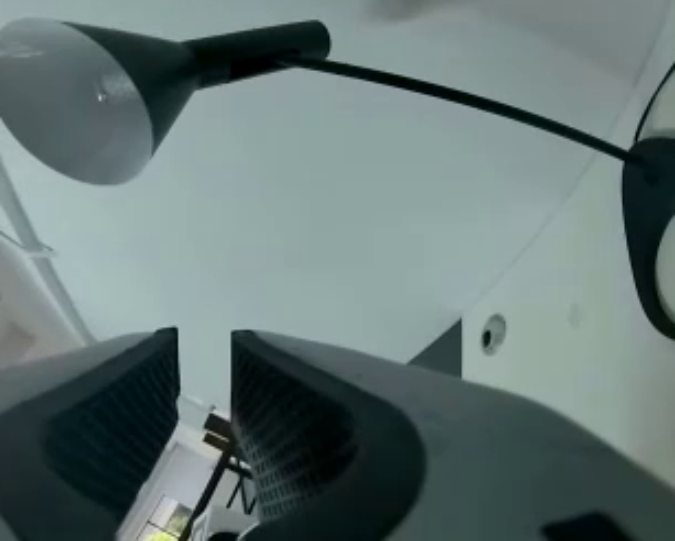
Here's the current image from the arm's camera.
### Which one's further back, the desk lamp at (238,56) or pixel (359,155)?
Pixel (359,155) is more distant.

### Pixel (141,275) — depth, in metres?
I'd say 0.849 m.

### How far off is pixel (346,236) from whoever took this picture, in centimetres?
The depth is 56.0 cm.

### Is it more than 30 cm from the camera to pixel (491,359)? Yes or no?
yes

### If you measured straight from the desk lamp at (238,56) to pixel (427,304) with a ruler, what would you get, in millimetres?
Roughly 549 mm in a straight line.

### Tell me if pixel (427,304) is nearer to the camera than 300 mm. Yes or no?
no

